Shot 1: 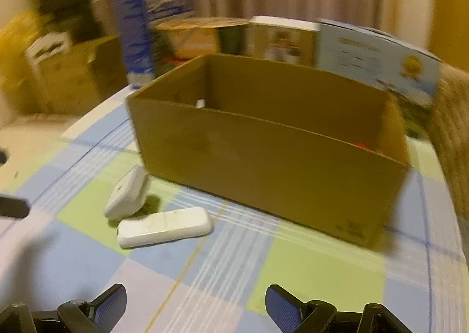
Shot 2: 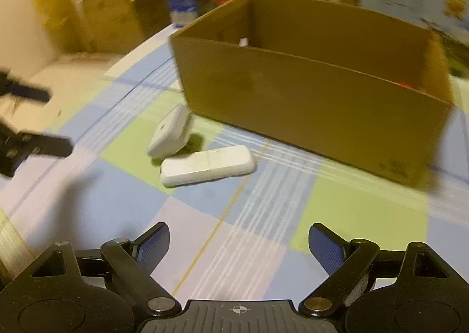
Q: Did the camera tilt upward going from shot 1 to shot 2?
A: no
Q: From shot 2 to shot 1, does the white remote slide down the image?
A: yes
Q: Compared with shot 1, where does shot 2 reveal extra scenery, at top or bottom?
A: bottom
